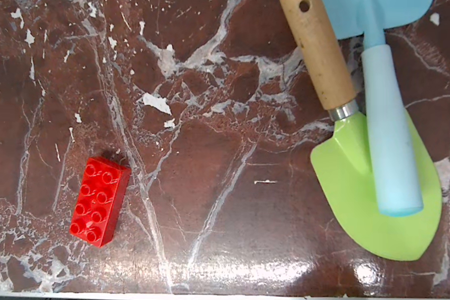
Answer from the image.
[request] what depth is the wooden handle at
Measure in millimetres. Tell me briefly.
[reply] 212 mm, roughly.
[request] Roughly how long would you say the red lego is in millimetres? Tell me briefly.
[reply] Looks like 65 mm.
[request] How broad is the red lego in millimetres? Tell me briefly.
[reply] Maybe 36 mm.
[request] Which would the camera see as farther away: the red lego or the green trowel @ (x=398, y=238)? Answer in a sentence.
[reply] The red lego is the more distant one.
